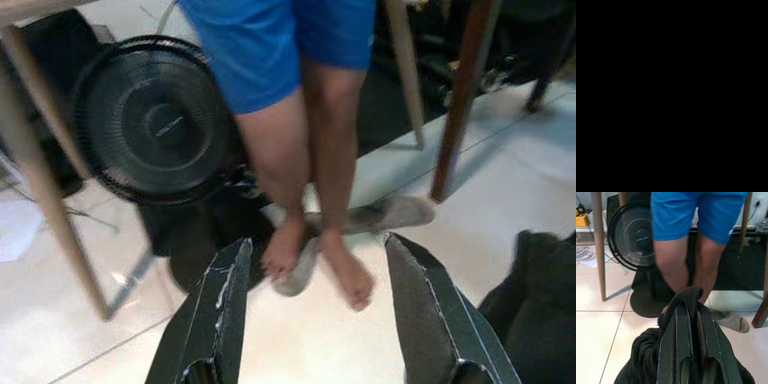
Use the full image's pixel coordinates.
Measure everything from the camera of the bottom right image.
The black floor fan near (631, 236) or the point at (718, 247), farther from camera?
Answer:
The black floor fan near (631, 236) sits farther back.
What's the depth to the point at (637, 323)?
Answer:
Around 92.7 centimetres.
what depth is the point at (713, 304) at
Answer:
Estimated at 102.4 centimetres.
